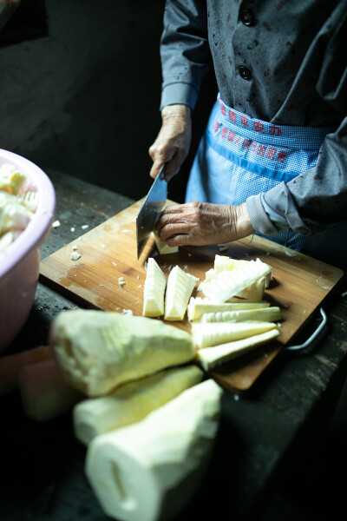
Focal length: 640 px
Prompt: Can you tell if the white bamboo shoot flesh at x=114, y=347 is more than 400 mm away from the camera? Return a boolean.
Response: True

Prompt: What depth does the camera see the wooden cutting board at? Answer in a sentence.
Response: The wooden cutting board has a depth from the camera of 1072 mm.

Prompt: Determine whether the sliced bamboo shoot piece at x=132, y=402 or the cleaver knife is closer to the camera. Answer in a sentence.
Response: Measured from the camera, the closer of the sliced bamboo shoot piece at x=132, y=402 and the cleaver knife is the sliced bamboo shoot piece.

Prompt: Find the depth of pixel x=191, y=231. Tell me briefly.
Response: Looking through the camera, pixel x=191, y=231 is about 1080 mm away.

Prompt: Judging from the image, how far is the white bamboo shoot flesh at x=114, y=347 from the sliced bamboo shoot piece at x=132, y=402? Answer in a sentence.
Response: distance from the white bamboo shoot flesh at x=114, y=347 to the sliced bamboo shoot piece at x=132, y=402 is roughly 71 mm

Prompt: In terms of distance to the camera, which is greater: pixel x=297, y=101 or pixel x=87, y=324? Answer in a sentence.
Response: Of pixel x=297, y=101 and pixel x=87, y=324, the one with the larger depth is pixel x=297, y=101.

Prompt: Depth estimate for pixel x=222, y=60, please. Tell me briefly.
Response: Along the camera's viewing axis, pixel x=222, y=60 is 1101 mm out.

